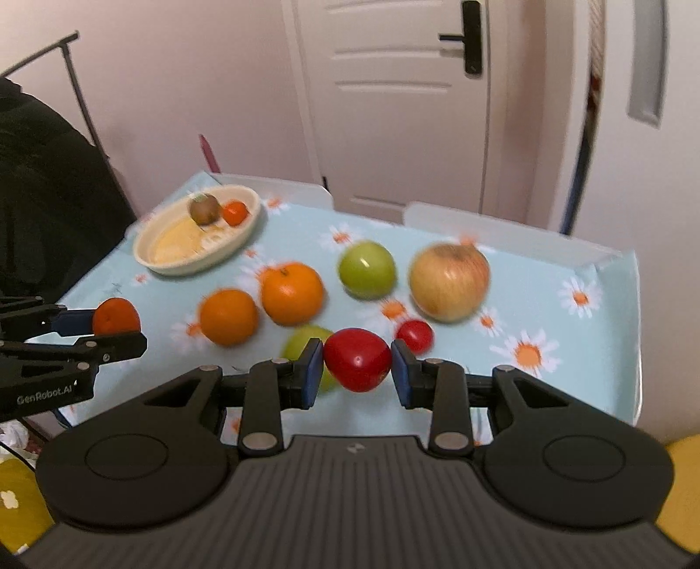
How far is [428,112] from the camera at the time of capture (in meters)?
1.118

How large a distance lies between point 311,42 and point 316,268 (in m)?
1.217

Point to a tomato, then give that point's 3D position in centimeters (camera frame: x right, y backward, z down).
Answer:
(357, 366), at (0.1, -12.6, 3.9)

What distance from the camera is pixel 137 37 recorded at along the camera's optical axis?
60.8cm

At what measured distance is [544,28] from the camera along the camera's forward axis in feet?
2.263

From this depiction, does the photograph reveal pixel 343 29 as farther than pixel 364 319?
Yes

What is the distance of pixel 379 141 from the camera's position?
1308 millimetres

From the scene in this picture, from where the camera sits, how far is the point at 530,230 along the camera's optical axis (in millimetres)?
320

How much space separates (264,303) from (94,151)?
0.717m

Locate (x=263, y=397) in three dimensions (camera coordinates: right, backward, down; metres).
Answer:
(-0.023, -0.075, 0.032)

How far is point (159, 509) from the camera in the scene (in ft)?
0.110

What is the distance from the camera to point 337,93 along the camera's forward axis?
124.1 cm

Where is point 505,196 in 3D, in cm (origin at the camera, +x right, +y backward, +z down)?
(60.1, -117.9, -29.0)

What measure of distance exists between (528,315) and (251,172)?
3.946ft

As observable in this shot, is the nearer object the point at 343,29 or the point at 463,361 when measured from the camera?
the point at 463,361

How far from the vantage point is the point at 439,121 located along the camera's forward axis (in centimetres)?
111.7

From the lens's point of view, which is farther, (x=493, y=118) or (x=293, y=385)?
(x=493, y=118)

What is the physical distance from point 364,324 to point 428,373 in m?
0.204
